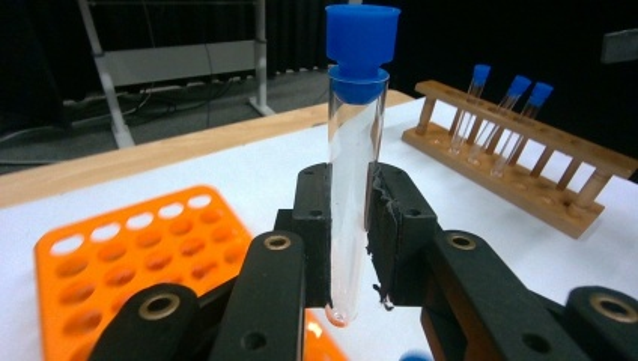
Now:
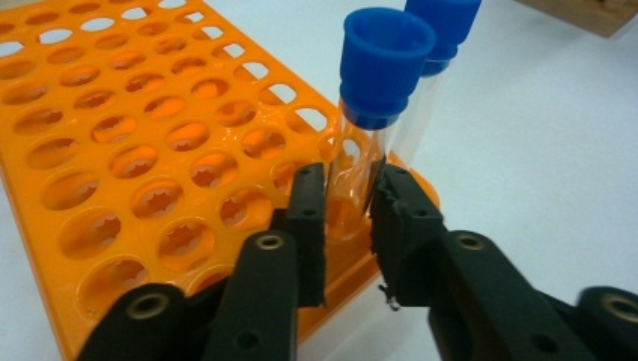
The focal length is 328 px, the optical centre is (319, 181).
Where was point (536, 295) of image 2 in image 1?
on the gripper
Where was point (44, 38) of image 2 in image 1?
hidden
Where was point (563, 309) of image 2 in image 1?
on the gripper
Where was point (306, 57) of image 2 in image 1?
hidden
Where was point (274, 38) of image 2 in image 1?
hidden
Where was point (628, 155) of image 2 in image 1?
out of view
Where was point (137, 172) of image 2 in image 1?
out of view
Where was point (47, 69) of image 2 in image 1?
[101, 291]
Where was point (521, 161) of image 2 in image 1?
out of view
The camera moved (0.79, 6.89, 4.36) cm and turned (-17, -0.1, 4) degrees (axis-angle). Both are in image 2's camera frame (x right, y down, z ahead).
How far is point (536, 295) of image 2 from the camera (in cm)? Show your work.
Match in image 1: it moves with the camera, so can't triangulate
Depth by eye ≈ 5.5 cm
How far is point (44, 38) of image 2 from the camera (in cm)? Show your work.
Match in image 1: hidden, so can't triangulate
Depth by eye ≈ 18.0 cm
